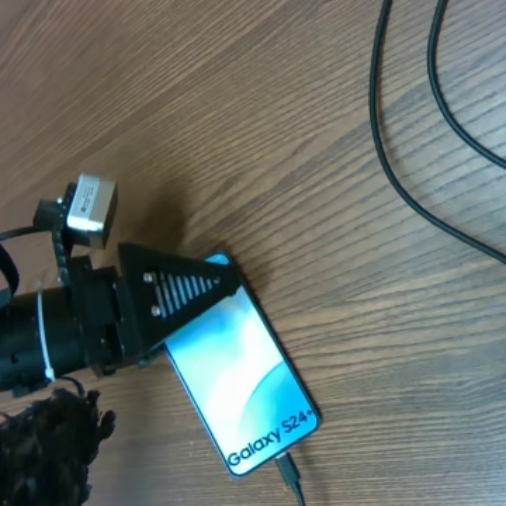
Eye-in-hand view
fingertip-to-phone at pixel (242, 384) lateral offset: 6.3 cm left
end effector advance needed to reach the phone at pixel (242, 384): 21.2 cm
